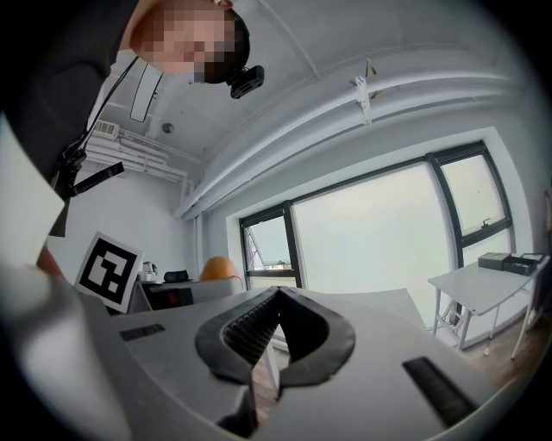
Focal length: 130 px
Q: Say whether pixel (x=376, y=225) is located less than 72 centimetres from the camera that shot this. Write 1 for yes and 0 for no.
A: 0
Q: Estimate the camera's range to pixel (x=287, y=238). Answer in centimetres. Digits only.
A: 150.9
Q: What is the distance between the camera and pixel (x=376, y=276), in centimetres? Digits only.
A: 102.9
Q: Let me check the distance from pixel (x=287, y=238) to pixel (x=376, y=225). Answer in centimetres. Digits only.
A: 95.2
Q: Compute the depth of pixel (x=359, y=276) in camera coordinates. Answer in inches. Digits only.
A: 44.2
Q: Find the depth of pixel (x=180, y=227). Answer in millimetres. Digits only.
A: 2069
